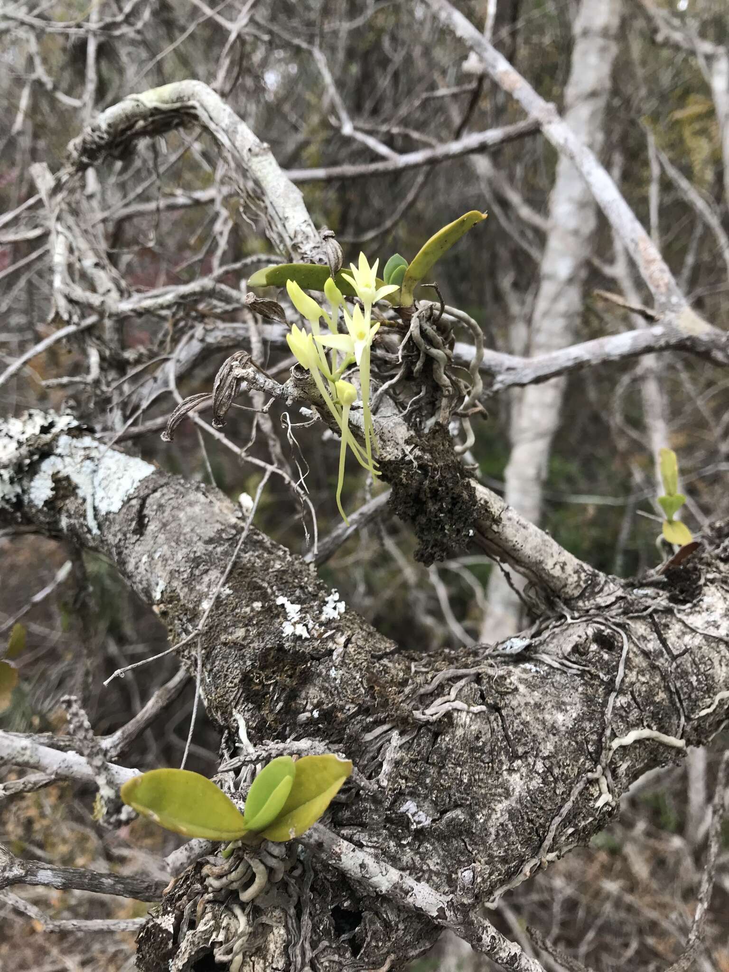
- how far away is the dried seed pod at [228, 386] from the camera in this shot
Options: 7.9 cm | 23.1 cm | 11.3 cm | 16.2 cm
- 23.1 cm
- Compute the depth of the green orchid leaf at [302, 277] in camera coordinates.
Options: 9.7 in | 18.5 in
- 9.7 in
